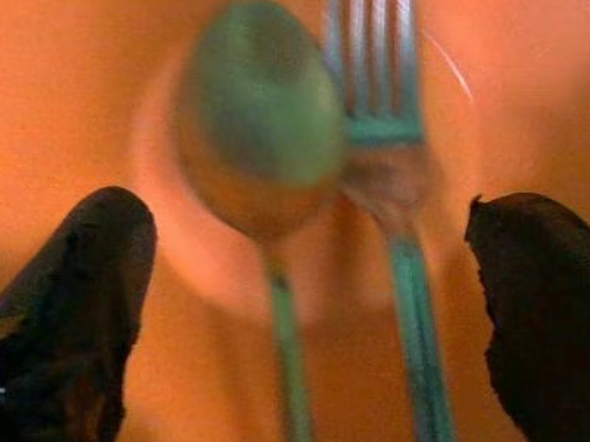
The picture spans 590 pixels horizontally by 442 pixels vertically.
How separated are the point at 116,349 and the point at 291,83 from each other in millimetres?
59

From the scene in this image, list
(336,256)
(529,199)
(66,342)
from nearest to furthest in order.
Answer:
(66,342) < (529,199) < (336,256)

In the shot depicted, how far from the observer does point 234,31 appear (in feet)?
0.359

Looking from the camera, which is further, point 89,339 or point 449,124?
point 449,124

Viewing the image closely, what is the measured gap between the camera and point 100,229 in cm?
8.2

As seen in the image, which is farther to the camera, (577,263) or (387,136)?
(387,136)

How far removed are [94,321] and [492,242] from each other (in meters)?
0.062

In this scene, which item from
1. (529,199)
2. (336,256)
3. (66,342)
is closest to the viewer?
(66,342)

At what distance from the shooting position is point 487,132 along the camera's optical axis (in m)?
0.143

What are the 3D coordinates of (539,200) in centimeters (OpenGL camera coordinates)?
(3.8, 0.3, -9.4)

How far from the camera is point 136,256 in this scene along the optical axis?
89mm

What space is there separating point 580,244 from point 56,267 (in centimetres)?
6.9

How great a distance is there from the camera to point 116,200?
0.304ft

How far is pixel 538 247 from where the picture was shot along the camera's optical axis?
0.278 ft

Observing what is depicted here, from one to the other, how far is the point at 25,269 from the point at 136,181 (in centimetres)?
5.7

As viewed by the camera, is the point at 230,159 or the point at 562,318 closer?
the point at 562,318

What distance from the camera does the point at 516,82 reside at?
5.54 inches

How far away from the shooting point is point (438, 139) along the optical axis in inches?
5.56

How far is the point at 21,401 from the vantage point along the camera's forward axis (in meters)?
0.061

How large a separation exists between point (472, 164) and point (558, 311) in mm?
67

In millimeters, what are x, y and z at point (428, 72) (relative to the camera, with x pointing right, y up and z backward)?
(33, 36, -143)

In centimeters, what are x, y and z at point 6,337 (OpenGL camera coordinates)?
(-3.1, -1.2, -6.3)

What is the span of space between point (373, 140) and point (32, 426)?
0.311 ft
